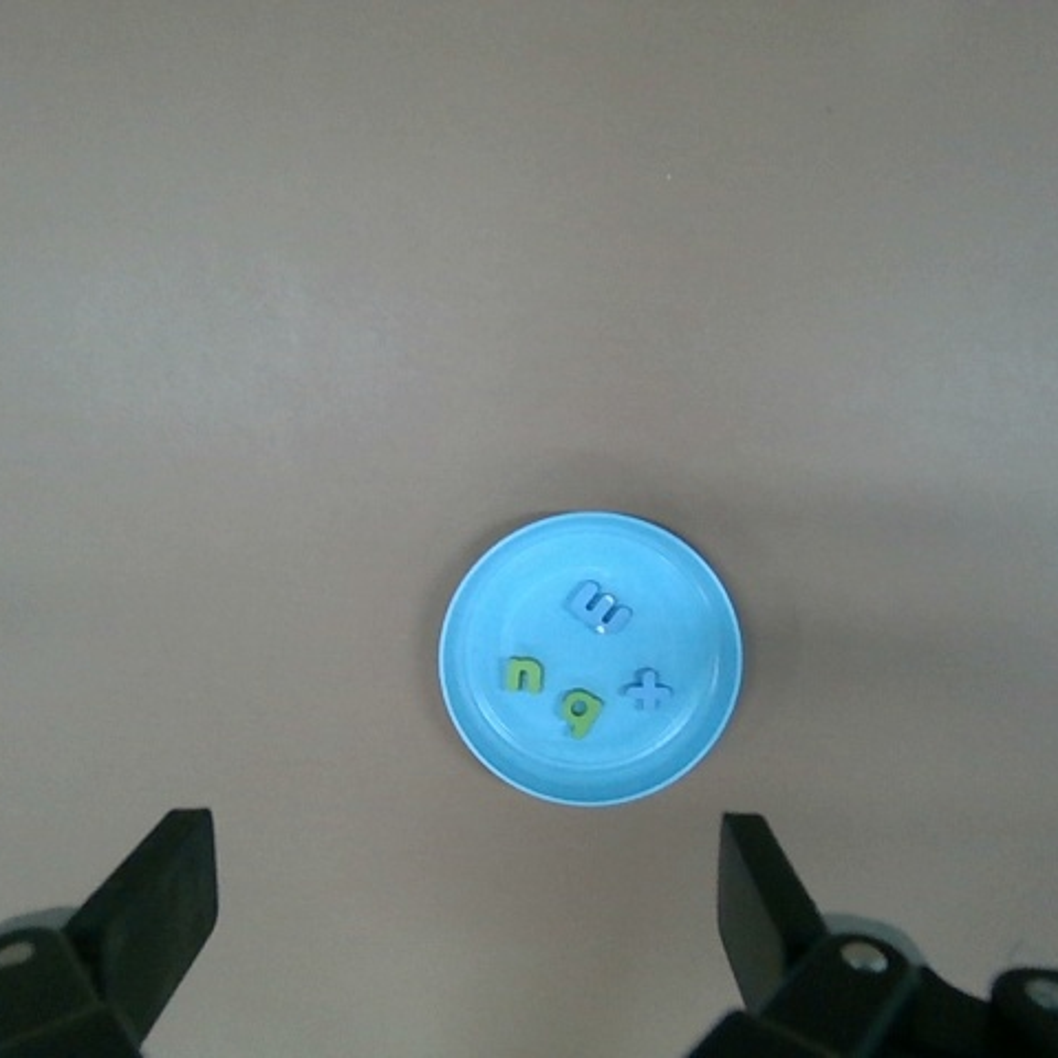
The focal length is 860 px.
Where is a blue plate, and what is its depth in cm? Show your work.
Location: (589, 640)
Opposite edges: (486, 763), (696, 553)
Size in the image = √((696 − 486)² + (763 − 553)²) = 297 px
Real size ≈ 19.9 cm
Distance from the camera = focal length × real size ÷ size in the image = 860 × 19.9 ÷ 297 = 57.6 cm
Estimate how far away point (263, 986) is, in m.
0.626
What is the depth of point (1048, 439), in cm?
57.1
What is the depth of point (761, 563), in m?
0.582
